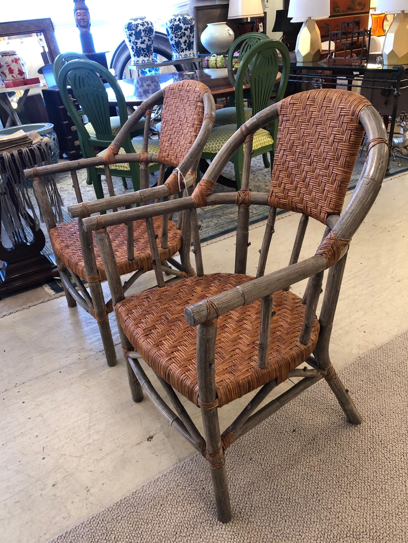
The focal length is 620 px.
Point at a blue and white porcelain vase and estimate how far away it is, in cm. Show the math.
Position in the image: (140, 41)
Opposite edges: (135, 17), (149, 73)
Size in pixels = sqrt((149 - 135)**2 + (73 - 17)**2) = 58 px
Physical size ~ 44.0 cm
Distance = focal length * physical size / size in pixels = 620 * 44.0 / 58 = 470.3 cm
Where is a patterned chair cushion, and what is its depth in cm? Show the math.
Position in the image: (228, 132)
Opposite edges: (208, 139), (271, 137)
Size in pixels = sqrt((271 - 208)**2 + (139 - 137)**2) = 63 px
Physical size ~ 37.5 cm
Distance = focal length * physical size / size in pixels = 620 * 37.5 / 63 = 369.0 cm
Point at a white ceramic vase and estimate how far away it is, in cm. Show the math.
Position in the image: (217, 37)
Opposite edges: (201, 41), (233, 34)
Size in pixels = sqrt((233 - 201)**2 + (41 - 34)**2) = 33 px
Physical size ~ 26.1 cm
Distance = focal length * physical size / size in pixels = 620 * 26.1 / 33 = 490.4 cm
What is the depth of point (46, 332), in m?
2.876
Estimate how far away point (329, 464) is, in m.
2.323
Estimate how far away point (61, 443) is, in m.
2.438
